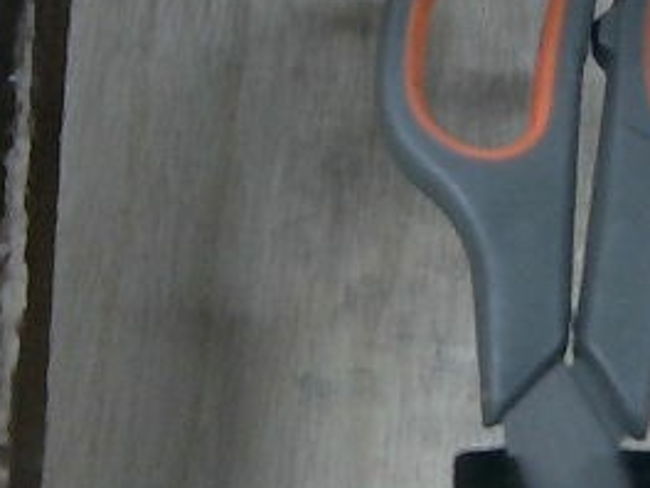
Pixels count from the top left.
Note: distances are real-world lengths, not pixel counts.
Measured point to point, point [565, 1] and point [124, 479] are 15.8cm apart.
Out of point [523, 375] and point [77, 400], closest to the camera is point [523, 375].
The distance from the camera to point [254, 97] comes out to 26.0cm.
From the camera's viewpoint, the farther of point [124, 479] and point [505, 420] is point [124, 479].
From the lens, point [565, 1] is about 16.2cm away.
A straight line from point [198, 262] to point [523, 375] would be 12.3cm long.
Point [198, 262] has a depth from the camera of 26.4cm.
